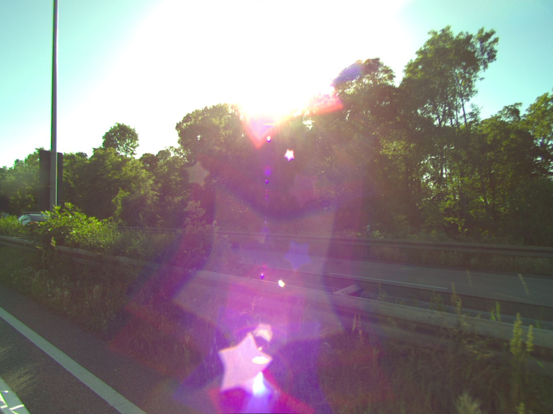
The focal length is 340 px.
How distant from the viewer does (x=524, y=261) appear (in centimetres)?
1041

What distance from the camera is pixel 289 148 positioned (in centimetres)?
2140

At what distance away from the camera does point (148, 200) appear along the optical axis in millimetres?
34551

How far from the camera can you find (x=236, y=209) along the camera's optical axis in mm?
24284

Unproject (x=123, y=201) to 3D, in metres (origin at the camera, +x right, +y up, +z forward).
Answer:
(-14.85, 0.49, 32.83)

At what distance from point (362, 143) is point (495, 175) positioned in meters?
33.6

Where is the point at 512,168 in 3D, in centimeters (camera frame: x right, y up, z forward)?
(3633, 586, 5478)

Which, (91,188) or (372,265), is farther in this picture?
(91,188)

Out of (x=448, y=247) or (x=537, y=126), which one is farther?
(x=537, y=126)

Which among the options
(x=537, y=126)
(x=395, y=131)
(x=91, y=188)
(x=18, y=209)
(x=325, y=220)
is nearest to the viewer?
(x=325, y=220)

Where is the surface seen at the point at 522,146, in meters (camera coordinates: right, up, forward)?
(32.08, 7.64, 46.32)

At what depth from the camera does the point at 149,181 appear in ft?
181

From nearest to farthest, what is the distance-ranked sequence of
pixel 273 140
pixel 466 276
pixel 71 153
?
pixel 466 276
pixel 273 140
pixel 71 153

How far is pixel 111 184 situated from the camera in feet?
126

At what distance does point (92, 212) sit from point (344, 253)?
112 feet

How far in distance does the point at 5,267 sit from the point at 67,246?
92.7 inches

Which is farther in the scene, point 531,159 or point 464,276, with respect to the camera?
point 531,159

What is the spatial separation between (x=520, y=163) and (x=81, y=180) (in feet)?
188

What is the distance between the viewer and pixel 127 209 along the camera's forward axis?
32775 millimetres

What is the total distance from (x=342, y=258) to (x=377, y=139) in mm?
18627

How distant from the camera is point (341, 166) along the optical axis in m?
25.9

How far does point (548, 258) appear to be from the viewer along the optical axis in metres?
10.4

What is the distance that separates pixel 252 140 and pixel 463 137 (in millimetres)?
16439
